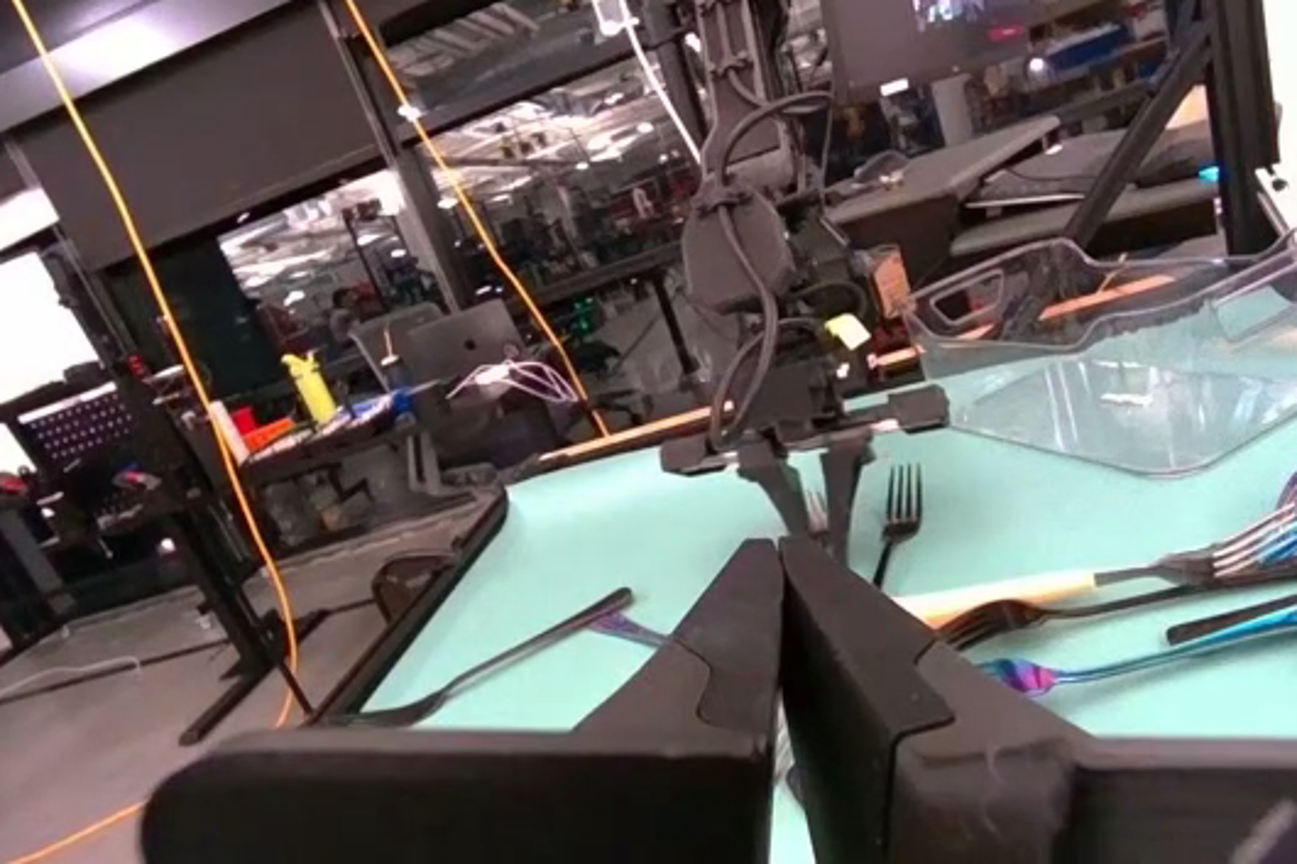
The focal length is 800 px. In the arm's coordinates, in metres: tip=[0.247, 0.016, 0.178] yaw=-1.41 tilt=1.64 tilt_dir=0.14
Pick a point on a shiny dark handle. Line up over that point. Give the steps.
Shiny dark handle: pixel (1192, 630)
Spot straight below the gripper: below the picture
Gap right in the picture ≈ 0.154 m
Gap up in the picture ≈ 0.199 m
Picture right, in the arm's axes = (cos(yaw), sin(yaw)) = (cos(-1.41), sin(-1.41)) = (0.160, -0.987)
Picture up, in the arm's axes = (-sin(yaw), cos(yaw)) = (0.987, 0.160)
Move = gap right · picture right + gap up · picture up = 0.154 · (0.160, -0.987) + 0.199 · (0.987, 0.160) = (0.221, -0.120) m
Goal = tip + move = (0.247, 0.016) + (0.221, -0.120) = (0.468, -0.104) m
Distance to move = √(0.221² + (-0.120)²) = 0.251 m
Lined up before moving (within 0.02 m)? 0.251 ≥ 0.02, so no
